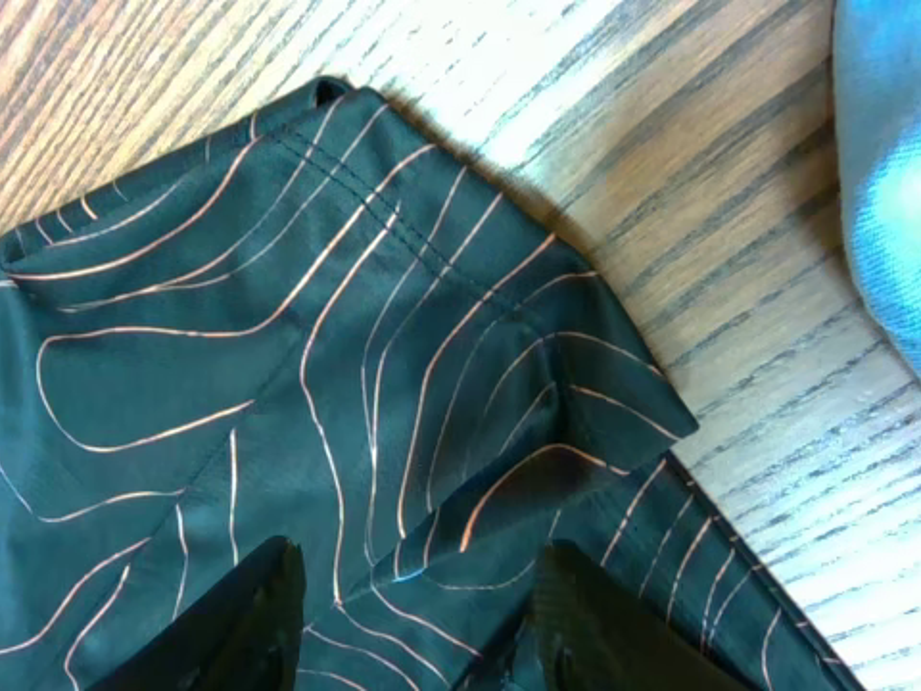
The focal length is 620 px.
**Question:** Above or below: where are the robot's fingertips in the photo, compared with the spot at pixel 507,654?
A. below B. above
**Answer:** B.

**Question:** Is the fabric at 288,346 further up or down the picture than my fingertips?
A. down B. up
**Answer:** B.

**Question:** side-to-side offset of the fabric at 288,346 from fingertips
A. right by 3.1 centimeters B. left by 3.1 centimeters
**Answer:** B.

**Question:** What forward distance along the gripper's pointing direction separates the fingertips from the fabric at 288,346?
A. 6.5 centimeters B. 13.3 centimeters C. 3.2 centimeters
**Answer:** A.

